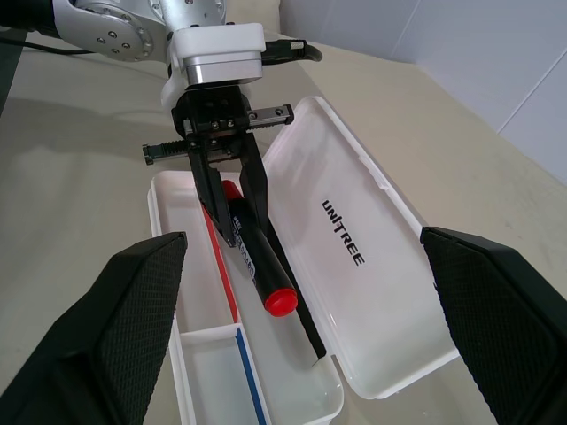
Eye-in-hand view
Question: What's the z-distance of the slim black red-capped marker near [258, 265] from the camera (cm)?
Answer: 19

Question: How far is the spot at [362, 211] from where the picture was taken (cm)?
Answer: 21

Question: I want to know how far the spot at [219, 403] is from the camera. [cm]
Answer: 18

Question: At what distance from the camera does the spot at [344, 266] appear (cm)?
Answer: 21

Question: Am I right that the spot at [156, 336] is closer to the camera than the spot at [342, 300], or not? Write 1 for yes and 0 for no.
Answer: 1

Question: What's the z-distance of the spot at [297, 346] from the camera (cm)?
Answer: 21

